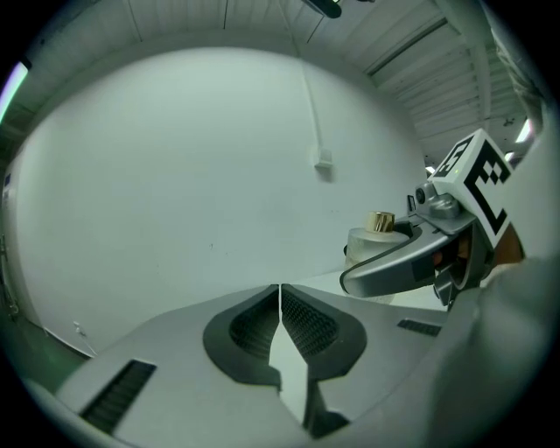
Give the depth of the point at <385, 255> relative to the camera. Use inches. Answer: 3.3 inches
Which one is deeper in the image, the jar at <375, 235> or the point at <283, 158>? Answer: The point at <283, 158>
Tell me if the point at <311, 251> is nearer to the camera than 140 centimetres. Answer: Yes
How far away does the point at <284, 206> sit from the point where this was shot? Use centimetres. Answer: 57.3 centimetres
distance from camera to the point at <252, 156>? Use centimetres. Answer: 52.3 centimetres
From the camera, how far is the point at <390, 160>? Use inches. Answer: 34.0 inches
